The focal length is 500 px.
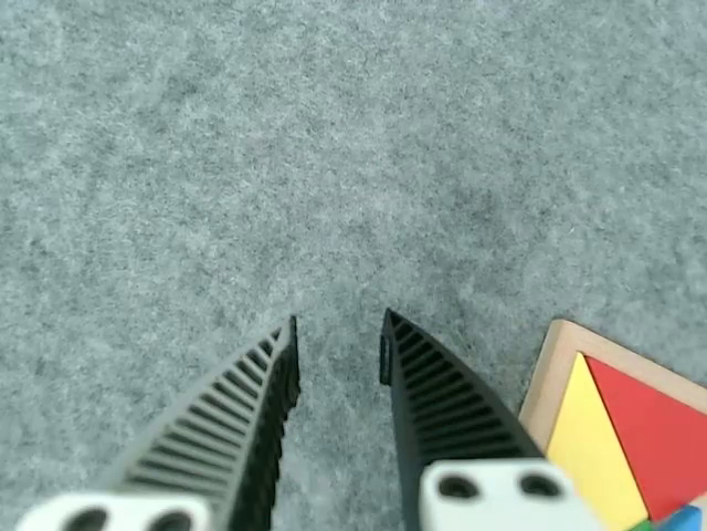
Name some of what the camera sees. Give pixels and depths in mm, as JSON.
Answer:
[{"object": "table", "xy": [333, 166], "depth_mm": 200}]

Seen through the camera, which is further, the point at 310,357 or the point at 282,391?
the point at 310,357

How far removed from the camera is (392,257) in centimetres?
19.8

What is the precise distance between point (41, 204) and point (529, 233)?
0.618 feet

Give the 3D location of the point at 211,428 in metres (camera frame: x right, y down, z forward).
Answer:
(-0.025, 0.029, 0.089)

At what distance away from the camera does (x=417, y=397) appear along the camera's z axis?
10.1 centimetres

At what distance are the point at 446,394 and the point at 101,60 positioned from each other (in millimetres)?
177

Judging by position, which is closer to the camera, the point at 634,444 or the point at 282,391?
the point at 282,391

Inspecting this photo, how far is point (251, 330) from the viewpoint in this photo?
0.181 m

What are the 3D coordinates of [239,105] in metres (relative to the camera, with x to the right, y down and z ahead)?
(-0.045, -0.064, 0.197)

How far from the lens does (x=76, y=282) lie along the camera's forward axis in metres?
0.172

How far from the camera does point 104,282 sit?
174 millimetres

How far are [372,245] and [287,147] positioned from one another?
51 mm

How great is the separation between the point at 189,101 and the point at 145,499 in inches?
6.29

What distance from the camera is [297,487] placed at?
0.573 feet

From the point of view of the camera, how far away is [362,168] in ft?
0.666

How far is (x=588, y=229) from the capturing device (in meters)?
0.220

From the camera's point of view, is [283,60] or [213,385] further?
[283,60]
